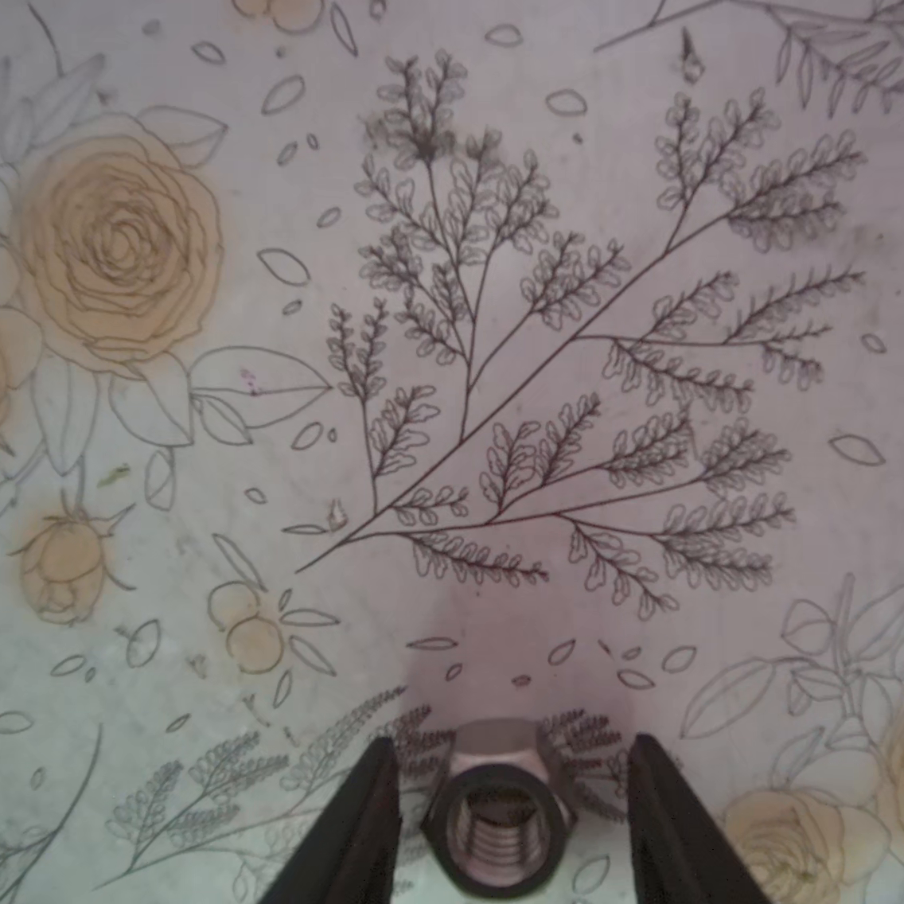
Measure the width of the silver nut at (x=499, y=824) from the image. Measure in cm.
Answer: 2.3 cm
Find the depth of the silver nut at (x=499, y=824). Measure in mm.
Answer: 101 mm
